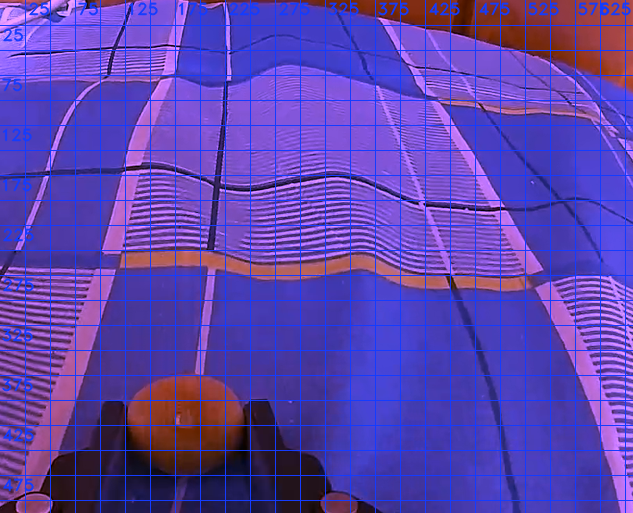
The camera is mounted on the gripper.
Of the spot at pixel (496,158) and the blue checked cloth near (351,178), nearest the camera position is the blue checked cloth near (351,178).
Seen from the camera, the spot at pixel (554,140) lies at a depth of 287 millimeters.
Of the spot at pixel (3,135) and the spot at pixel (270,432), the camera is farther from the spot at pixel (3,135).
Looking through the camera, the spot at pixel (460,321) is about 166 millimeters away.
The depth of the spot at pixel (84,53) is 289 millimeters.
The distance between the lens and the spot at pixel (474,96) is 312 millimeters.
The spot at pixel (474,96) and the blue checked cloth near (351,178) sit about 164 millimeters from each other.
